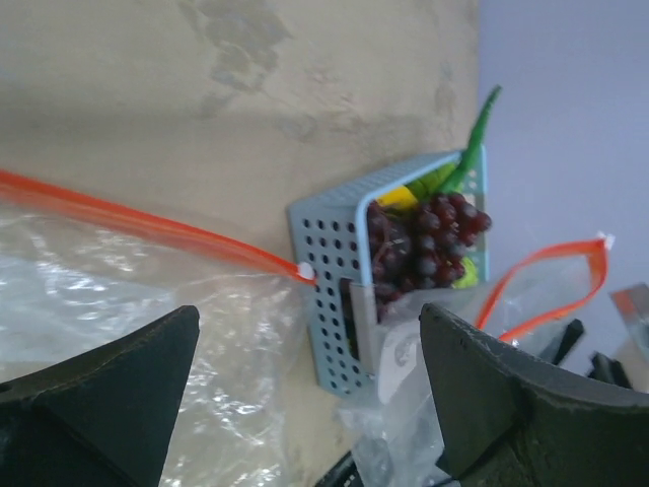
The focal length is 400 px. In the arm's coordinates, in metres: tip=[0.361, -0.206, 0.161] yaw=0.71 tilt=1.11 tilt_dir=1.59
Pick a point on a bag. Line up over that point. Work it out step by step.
Bag: at (93, 268)
Spot straight below the gripper: (125, 278)
Error right in the image ≈ -0.017 m
Error up in the image ≈ 0.008 m
Image right, in the arm's axes = (cos(yaw), sin(yaw)) = (cos(0.71), sin(0.71)) = (0.758, 0.652)
Image up, in the arm's axes = (-sin(yaw), cos(yaw)) = (-0.652, 0.758)
Move = error right × image right + error up × image up = -0.017 × (0.758, 0.652) + 0.008 × (-0.652, 0.758) = (-0.018, -0.005) m
Goal = tip + move = (0.361, -0.206) + (-0.018, -0.005) = (0.343, -0.211) m
Length of the move = √((-0.018)² + (-0.005)²) = 0.019 m
Lined up already (within 0.02 m)? 0.019 < 0.02, so yes
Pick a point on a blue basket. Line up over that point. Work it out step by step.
Blue basket: at (328, 220)
Spot straight below the gripper: (125, 278)
Error right in the image ≈ 0.133 m
Error up in the image ≈ 0.035 m
Image right, in the arm's axes = (cos(yaw), sin(yaw)) = (cos(0.71), sin(0.71)) = (0.758, 0.652)
Image up, in the arm's axes = (-sin(yaw), cos(yaw)) = (-0.652, 0.758)
Move = error right × image right + error up × image up = 0.133 × (0.758, 0.652) + 0.035 × (-0.652, 0.758) = (0.078, 0.113) m
Goal = tip + move = (0.361, -0.206) + (0.078, 0.113) = (0.439, -0.093) m
Length of the move = √(0.078² + 0.113²) = 0.137 m
Lined up already (within 0.02 m)? 0.137 ≥ 0.02, so no
